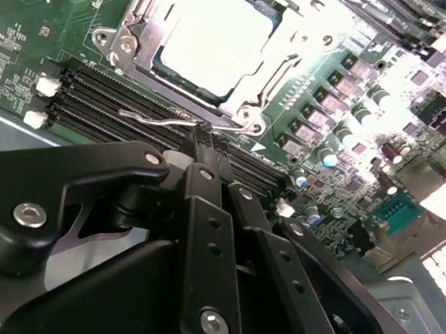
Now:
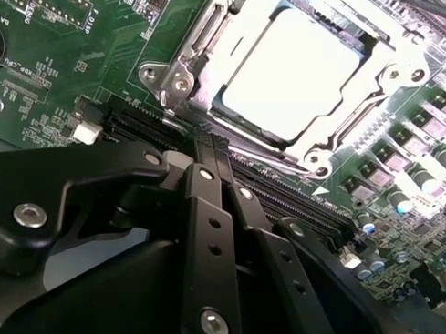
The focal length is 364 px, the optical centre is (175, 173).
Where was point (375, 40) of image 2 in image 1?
[284, 7]
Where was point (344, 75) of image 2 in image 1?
[261, 38]
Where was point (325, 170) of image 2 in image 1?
[259, 127]
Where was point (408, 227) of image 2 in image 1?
[340, 184]
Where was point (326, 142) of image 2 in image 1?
[256, 100]
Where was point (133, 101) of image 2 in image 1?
[89, 63]
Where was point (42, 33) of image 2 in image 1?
[11, 2]
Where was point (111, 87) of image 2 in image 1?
[71, 50]
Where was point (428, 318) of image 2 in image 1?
[362, 268]
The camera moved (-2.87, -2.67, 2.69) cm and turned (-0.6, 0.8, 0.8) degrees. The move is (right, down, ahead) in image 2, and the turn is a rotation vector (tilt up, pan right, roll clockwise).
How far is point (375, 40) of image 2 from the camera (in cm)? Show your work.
Same point in image 1: (284, 7)
Lens distortion: small
Corrected for the turn = (284, 7) rotated by (0.6, -0.8, -0.8) degrees = (277, 2)
Disparity in x = 277 - 375 = -98 px
Pixels from centre = 277 - 175 = 102 px
Depth = (focal length * move right - pixels from centre * move ahead) / disparity = (364 * (-2.87) - 102 * 2.69) / (-98) = (-1044.68 - 274.38) / (-98) = -1319.06 / (-98) = 13.5 cm
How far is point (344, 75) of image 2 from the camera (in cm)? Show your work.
Same point in image 1: (261, 38)
Lens distortion: small
Corrected for the turn = (261, 38) rotated by (0.6, -0.8, -0.8) degrees = (254, 33)
Disparity in x = 254 - 344 = -90 px
Pixels from centre = 254 - 175 = 79 px
Depth = (focal length * move right - pixels from centre * move ahead) / disparity = (364 * (-2.87) - 79 * 2.69) / (-90) = (-1044.68 - 212.51) / (-90) = -1257.19 / (-90) = 14.0 cm
